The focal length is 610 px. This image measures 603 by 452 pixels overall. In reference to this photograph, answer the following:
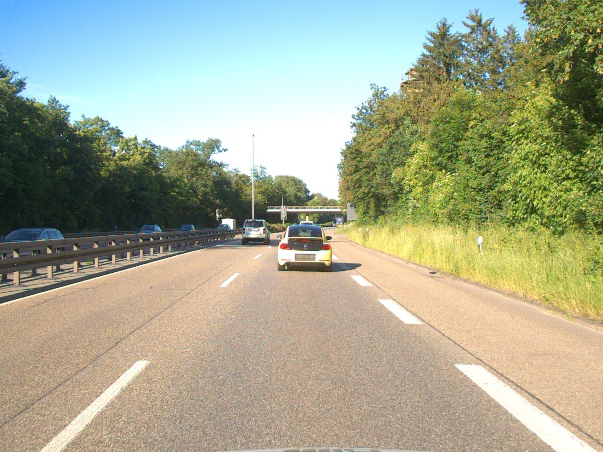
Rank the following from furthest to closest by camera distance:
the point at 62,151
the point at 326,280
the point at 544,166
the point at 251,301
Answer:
the point at 62,151
the point at 544,166
the point at 326,280
the point at 251,301

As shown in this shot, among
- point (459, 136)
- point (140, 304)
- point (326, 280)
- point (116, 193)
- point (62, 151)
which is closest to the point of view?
point (140, 304)

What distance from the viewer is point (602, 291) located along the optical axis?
33.3 ft

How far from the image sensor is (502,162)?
24527 millimetres

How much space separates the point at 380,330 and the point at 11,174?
126 feet

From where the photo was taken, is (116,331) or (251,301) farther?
(251,301)

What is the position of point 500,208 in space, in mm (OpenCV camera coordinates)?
(7979, -649, 24372)

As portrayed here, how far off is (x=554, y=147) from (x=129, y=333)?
598 inches

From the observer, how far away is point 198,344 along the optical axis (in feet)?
25.2

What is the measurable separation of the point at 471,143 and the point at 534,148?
8284 millimetres

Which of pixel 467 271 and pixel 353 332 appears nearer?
pixel 353 332

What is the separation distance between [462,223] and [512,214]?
701 cm

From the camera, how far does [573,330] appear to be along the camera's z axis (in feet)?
30.0

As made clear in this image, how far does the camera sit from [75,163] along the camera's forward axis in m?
61.2

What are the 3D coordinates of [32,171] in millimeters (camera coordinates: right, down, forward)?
(-21003, -4059, 47407)

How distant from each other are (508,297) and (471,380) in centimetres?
768

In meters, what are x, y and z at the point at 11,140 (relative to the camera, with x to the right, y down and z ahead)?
(-19.86, -5.57, 41.62)

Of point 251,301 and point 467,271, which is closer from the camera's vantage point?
point 251,301

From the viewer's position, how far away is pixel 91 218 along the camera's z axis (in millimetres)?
67780

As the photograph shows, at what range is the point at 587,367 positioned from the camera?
22.0 ft

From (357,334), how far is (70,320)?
4.42m

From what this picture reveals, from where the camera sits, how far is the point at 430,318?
33.2 ft

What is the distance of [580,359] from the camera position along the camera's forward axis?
7.18 metres
